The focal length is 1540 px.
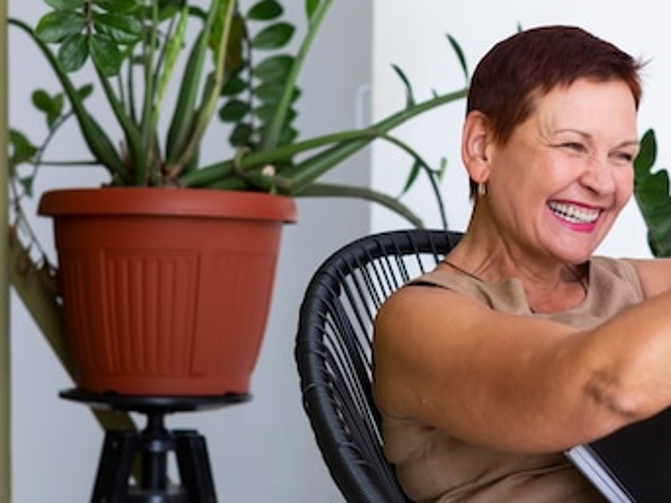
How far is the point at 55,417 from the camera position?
465 centimetres

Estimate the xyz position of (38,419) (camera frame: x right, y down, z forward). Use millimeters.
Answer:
(-898, 508, 4646)

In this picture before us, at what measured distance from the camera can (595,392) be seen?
3.72 feet

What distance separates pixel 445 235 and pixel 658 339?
0.76 meters

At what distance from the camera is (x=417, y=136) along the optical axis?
2.61 metres

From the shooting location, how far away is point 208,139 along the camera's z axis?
188 inches

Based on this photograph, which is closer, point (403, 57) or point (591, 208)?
point (591, 208)

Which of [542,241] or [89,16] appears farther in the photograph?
[89,16]

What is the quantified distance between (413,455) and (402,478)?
0.15ft

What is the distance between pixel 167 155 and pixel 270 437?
254cm

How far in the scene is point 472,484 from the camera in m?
1.39

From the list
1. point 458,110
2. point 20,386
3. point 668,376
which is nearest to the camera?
point 668,376

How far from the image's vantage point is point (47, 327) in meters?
2.37

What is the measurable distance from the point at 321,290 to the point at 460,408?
0.36 m

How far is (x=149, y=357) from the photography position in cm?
218

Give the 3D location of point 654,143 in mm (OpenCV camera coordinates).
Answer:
(443, -149, 2132)

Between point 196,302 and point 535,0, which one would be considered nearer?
point 196,302

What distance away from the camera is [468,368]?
1.26 m

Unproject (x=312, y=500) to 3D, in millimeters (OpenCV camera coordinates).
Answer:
(-73, 772, 4772)

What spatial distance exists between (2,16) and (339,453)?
44.6 inches

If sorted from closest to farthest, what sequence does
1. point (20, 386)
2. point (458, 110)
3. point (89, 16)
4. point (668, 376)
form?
point (668, 376) → point (89, 16) → point (458, 110) → point (20, 386)

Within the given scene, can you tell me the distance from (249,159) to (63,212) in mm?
303

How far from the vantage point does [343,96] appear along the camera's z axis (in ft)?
15.8
